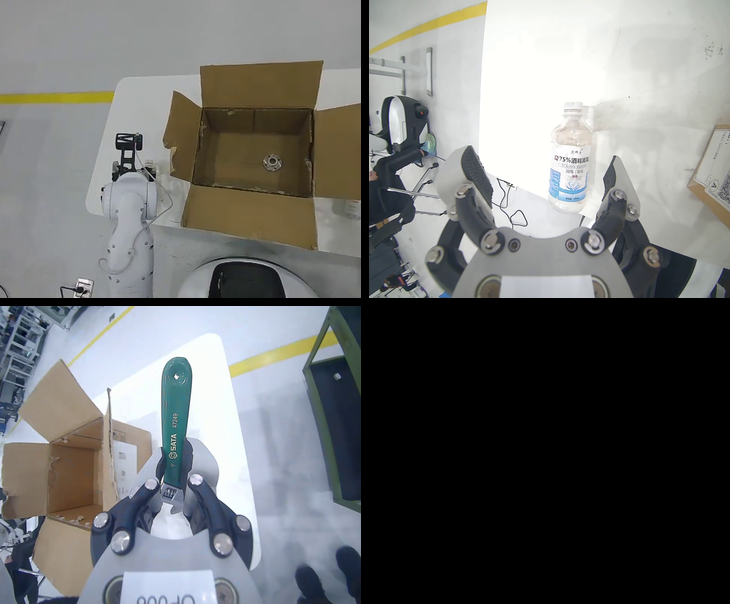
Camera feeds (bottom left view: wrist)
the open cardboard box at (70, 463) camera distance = 0.511 m.
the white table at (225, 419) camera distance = 0.316 m.
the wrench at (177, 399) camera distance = 0.105 m.
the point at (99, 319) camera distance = 1.986 m.
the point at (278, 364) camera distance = 0.776 m.
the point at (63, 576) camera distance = 0.249 m.
